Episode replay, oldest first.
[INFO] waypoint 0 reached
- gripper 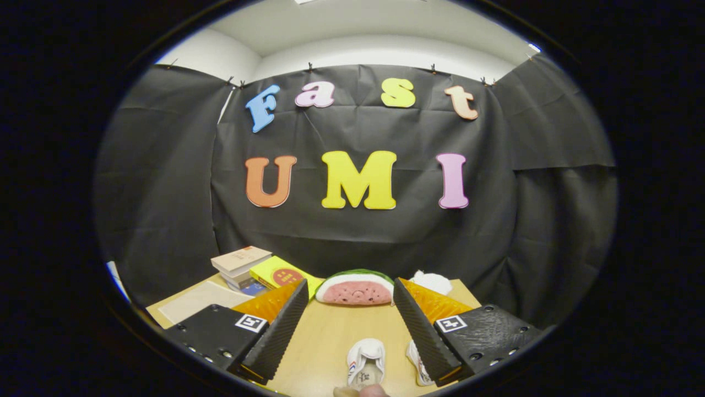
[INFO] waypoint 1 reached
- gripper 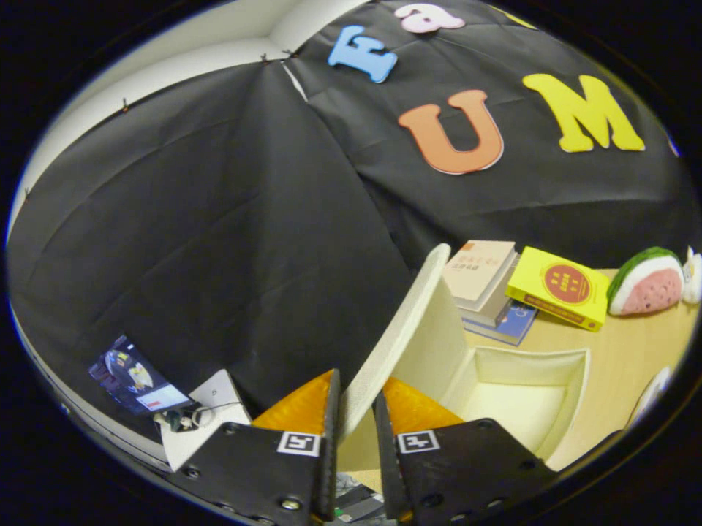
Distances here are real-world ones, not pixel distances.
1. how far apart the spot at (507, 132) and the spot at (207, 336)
roughly 123.9 cm
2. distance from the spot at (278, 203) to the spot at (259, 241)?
roughly 16.0 cm
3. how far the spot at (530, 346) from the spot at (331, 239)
roughly 73.0 cm
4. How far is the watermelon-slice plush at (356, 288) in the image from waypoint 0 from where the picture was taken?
roughly 53.4 cm
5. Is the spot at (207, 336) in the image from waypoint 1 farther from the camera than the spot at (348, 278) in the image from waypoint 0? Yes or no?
yes
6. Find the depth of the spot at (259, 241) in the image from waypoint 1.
roughly 73.3 cm
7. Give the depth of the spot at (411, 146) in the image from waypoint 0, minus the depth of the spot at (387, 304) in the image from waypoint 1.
-17.4 cm
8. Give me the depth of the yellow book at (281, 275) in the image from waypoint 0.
roughly 58.1 cm
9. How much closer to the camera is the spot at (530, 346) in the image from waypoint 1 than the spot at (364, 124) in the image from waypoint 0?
44.2 cm
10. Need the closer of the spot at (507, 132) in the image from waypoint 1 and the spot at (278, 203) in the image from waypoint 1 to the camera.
the spot at (507, 132) in the image from waypoint 1
